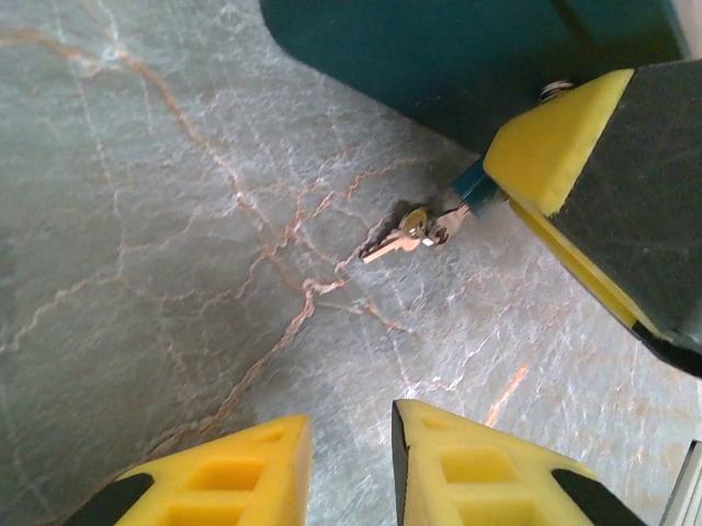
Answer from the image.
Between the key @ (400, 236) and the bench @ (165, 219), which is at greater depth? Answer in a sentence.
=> The key is the more distant one.
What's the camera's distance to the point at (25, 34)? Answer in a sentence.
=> It's 7.2 centimetres away.
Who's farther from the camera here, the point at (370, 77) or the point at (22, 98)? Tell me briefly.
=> The point at (370, 77), by depth.
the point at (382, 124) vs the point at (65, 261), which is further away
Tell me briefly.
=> Looks like the point at (382, 124).
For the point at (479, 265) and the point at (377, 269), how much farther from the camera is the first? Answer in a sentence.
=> The point at (479, 265) is 4.4 centimetres farther back.
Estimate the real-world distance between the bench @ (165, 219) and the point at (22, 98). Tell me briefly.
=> About 3.0 centimetres, straight-line.
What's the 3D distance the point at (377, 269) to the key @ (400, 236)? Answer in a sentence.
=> I'd say 1.4 centimetres.
